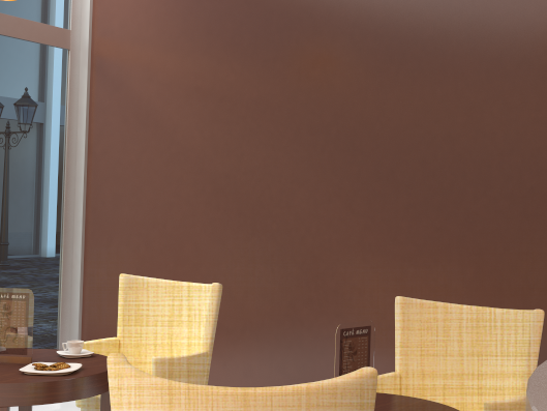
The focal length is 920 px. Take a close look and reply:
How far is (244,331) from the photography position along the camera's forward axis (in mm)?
6058

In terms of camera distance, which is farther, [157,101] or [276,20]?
[157,101]

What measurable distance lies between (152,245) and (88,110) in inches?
45.7

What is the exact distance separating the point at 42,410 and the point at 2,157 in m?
1.71

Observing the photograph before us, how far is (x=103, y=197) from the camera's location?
6773mm

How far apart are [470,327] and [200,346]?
150cm

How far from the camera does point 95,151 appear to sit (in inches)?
269

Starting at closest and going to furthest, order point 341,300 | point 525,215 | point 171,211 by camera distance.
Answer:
1. point 525,215
2. point 341,300
3. point 171,211

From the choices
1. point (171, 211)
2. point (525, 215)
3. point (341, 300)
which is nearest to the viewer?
point (525, 215)

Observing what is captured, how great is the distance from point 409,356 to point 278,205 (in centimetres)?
196

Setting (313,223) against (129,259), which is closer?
(313,223)

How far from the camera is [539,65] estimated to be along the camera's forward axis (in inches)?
188

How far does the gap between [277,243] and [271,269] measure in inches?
6.8

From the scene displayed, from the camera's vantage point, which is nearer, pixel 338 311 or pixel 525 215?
pixel 525 215

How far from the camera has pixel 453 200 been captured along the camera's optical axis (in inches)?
202

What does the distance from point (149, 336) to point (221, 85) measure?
6.25 feet

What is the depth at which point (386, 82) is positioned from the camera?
17.8ft

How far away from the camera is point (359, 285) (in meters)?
5.54

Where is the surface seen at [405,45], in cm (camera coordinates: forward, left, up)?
(536, -78, 95)

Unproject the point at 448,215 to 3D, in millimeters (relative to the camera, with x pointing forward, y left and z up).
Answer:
(5151, -992, -59)

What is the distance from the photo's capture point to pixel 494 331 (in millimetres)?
4083

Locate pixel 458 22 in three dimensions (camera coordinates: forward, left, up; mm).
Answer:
(5127, -1050, 1040)

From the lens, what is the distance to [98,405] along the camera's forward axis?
455cm
